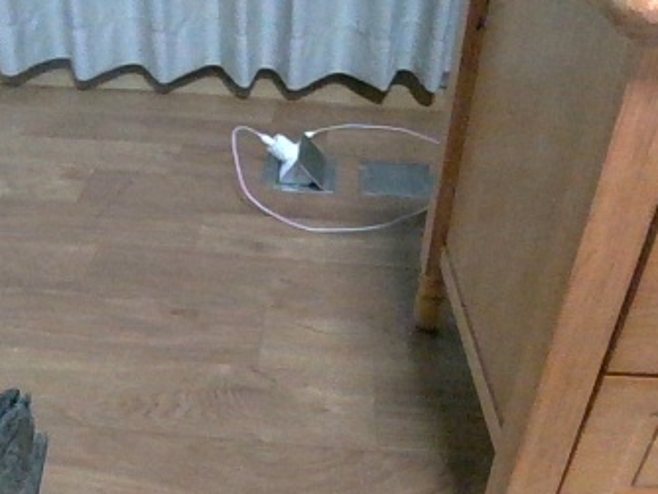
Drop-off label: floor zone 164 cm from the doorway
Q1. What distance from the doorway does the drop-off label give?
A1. The label gives 164 cm from the doorway.

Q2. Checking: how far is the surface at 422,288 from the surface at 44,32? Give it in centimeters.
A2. 99.1 centimeters.

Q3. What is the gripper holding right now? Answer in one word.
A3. Nothing

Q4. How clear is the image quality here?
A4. The picture is somewhat grainy and soft, though the main objects can still be made out.

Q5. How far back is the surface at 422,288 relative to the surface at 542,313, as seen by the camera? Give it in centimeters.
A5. 44.6 centimeters.

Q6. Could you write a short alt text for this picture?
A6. A white cable is plugged into an open floor outlet on a wood-look floor, between a pale curtain and a wooden piece of furniture.

